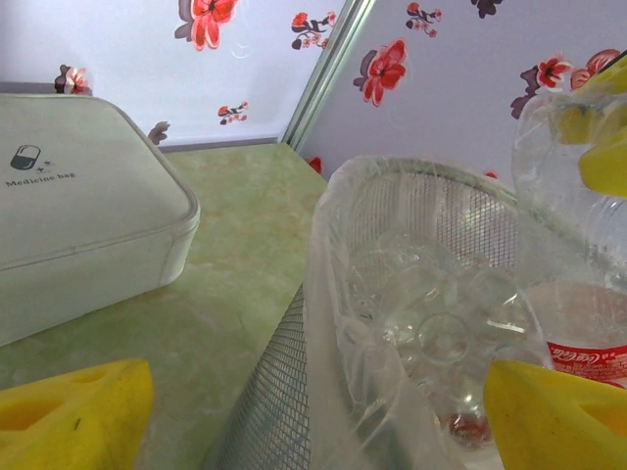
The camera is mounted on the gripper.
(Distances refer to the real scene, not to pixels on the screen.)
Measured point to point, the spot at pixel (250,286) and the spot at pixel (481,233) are 0.299m apart.
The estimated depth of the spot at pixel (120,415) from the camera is 0.080m.
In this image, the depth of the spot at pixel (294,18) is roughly 0.616m.
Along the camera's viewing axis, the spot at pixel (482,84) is 0.603m out.
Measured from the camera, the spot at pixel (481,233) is 0.260m away.
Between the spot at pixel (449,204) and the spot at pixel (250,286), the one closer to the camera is the spot at pixel (449,204).
